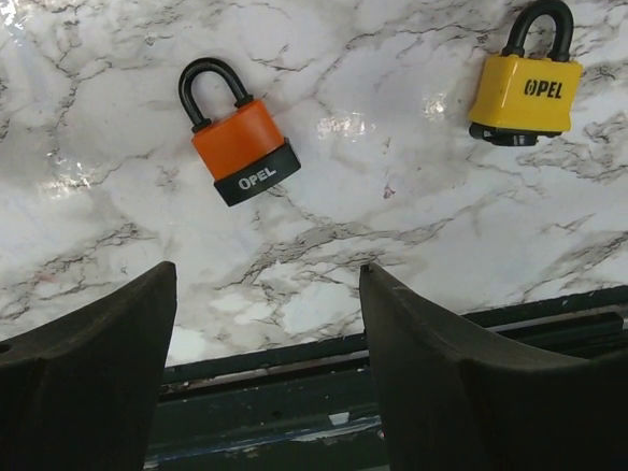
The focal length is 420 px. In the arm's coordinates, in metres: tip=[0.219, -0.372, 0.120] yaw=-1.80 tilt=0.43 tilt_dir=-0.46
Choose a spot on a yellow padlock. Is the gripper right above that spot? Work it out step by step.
Yellow padlock: pixel (526, 95)
Spot straight below the gripper: (258, 187)
Error right in the picture ≈ 0.133 m
Error up in the picture ≈ 0.045 m
Picture right, in the arm's axes = (cos(yaw), sin(yaw)) = (cos(-1.80), sin(-1.80)) = (-0.227, -0.974)
Picture up, in the arm's axes = (-sin(yaw), cos(yaw)) = (0.974, -0.227)
Move = error right × picture right + error up × picture up = 0.133 × (-0.227, -0.974) + 0.045 × (0.974, -0.227) = (0.014, -0.140) m
Goal = tip + move = (0.219, -0.372) + (0.014, -0.140) = (0.233, -0.512) m
Length of the move = √(0.014² + (-0.140)²) = 0.141 m
Lined up (within 0.02 m)? 0.141 ≥ 0.02, so no
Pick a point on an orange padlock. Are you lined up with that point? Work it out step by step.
Orange padlock: pixel (244, 151)
Spot straight below the gripper: (258, 187)
Error right in the picture ≈ -0.006 m
Error up in the picture ≈ 0.019 m
Picture right, in the arm's axes = (cos(yaw), sin(yaw)) = (cos(-1.80), sin(-1.80)) = (-0.227, -0.974)
Picture up, in the arm's axes = (-sin(yaw), cos(yaw)) = (0.974, -0.227)
Move = error right × picture right + error up × picture up = -0.006 × (-0.227, -0.974) + 0.019 × (0.974, -0.227) = (0.020, 0.002) m
Goal = tip + move = (0.219, -0.372) + (0.020, 0.002) = (0.239, -0.370) m
Length of the move = √(0.020² + 0.002²) = 0.02010 m
Lined up (within 0.02 m)? 0.02010 ≥ 0.02, so no
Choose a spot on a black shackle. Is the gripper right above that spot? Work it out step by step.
Black shackle: pixel (203, 65)
Spot straight below the gripper: (258, 187)
Error right in the picture ≈ -0.025 m
Error up in the picture ≈ 0.060 m
Picture right, in the arm's axes = (cos(yaw), sin(yaw)) = (cos(-1.80), sin(-1.80)) = (-0.227, -0.974)
Picture up, in the arm's axes = (-sin(yaw), cos(yaw)) = (0.974, -0.227)
Move = error right × picture right + error up × picture up = -0.025 × (-0.227, -0.974) + 0.060 × (0.974, -0.227) = (0.064, 0.011) m
Goal = tip + move = (0.219, -0.372) + (0.064, 0.011) = (0.283, -0.361) m
Length of the move = √(0.064² + 0.011²) = 0.065 m
Lined up (within 0.02 m)? 0.065 ≥ 0.02, so no
